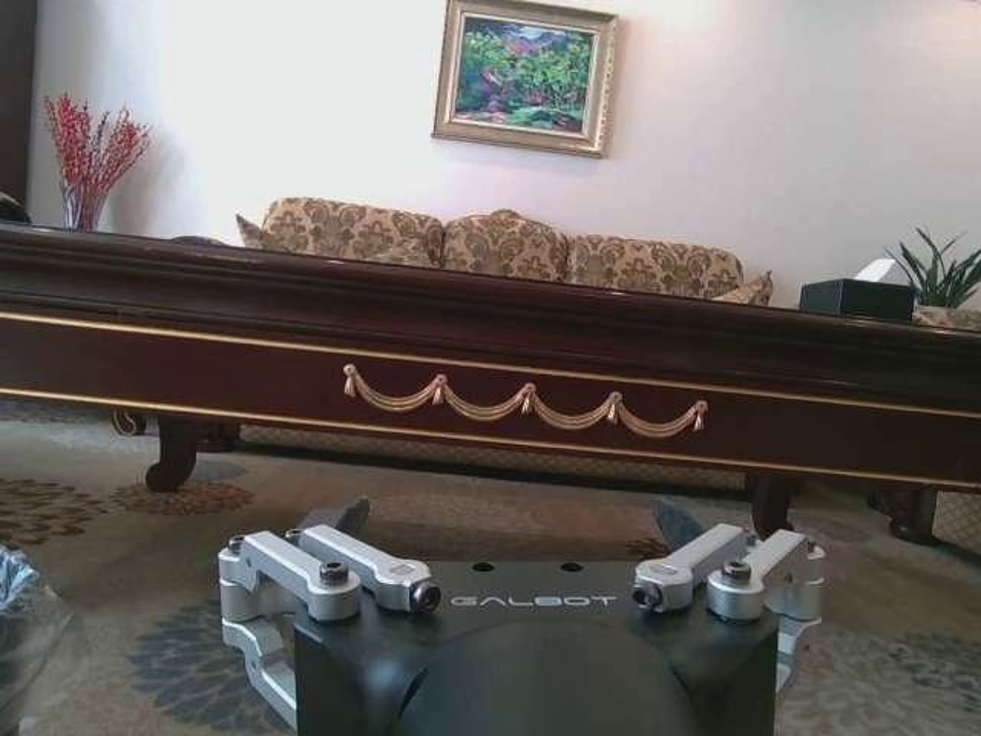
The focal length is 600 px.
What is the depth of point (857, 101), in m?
2.816
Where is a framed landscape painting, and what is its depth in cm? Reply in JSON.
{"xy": [526, 75], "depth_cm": 274.0}
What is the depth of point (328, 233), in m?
2.439
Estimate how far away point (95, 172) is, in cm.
256.0
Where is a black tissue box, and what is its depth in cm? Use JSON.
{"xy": [849, 298], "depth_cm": 93.6}
